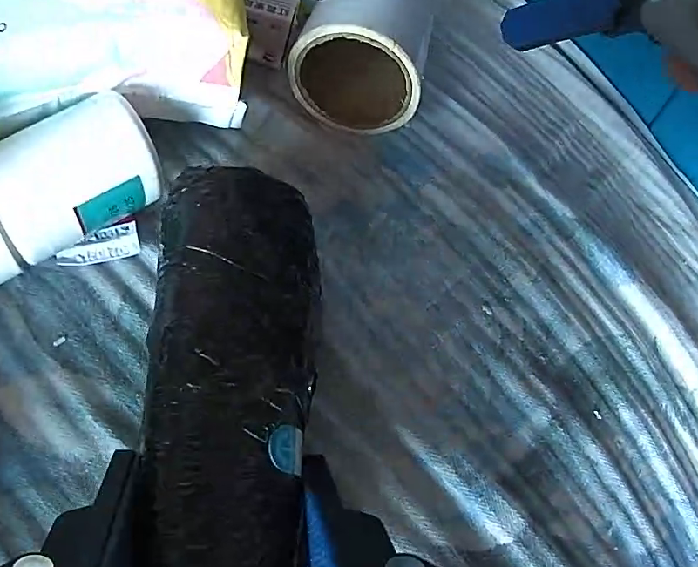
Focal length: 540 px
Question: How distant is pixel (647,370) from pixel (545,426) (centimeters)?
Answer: 6.7 cm

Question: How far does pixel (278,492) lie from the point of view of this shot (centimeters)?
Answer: 9.8 cm

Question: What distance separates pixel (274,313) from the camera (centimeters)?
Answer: 11.7 cm

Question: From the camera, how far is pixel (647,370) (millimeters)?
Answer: 193 mm

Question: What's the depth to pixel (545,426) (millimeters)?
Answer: 163 mm

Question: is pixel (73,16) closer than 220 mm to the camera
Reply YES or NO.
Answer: YES

